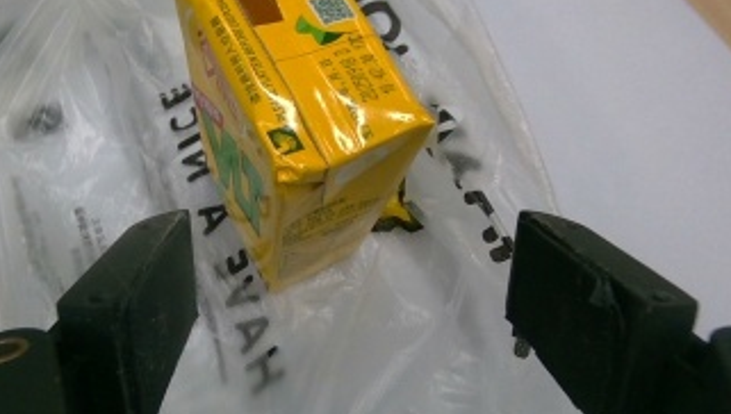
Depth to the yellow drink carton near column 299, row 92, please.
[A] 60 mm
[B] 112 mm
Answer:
[B]
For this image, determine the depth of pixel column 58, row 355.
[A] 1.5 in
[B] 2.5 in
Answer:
[B]
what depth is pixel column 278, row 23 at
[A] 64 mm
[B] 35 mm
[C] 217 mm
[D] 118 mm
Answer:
[D]
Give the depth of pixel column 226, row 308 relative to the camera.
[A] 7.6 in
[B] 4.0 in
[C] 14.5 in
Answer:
[A]
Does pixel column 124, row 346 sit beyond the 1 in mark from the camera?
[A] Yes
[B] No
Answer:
[A]
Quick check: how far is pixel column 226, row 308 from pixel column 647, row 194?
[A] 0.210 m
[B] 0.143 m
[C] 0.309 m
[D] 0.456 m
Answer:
[A]
